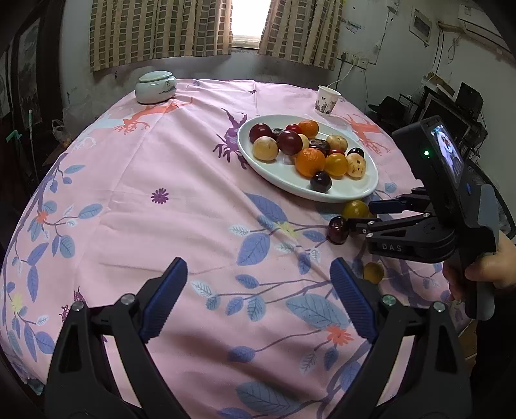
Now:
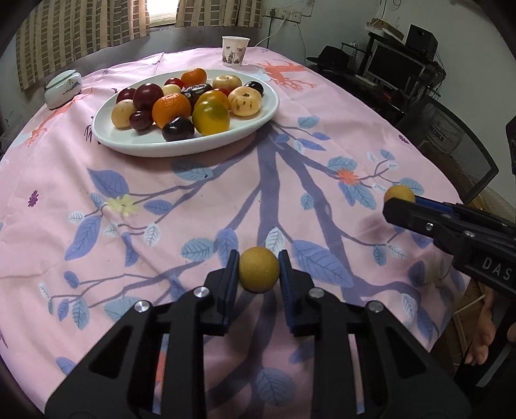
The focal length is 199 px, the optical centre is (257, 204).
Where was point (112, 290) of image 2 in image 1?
[292, 290]
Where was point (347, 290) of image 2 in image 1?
[411, 299]
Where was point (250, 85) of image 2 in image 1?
[357, 151]
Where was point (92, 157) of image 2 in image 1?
[234, 177]
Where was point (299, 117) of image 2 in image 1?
[385, 183]
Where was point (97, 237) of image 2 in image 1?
[268, 250]
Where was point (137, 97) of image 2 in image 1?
[281, 140]
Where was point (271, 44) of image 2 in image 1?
[339, 88]
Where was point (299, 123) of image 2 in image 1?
[385, 188]
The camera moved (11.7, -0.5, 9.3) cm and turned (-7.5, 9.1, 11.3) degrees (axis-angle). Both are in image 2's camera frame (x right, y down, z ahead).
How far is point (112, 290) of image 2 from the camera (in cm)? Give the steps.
Match in image 1: (292, 290)
Lens distortion: too large to triangulate
Depth ≈ 10.0 cm
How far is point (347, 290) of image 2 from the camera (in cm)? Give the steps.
Match in image 1: (411, 299)
Lens distortion: too large to triangulate
Depth ≈ 12.4 cm
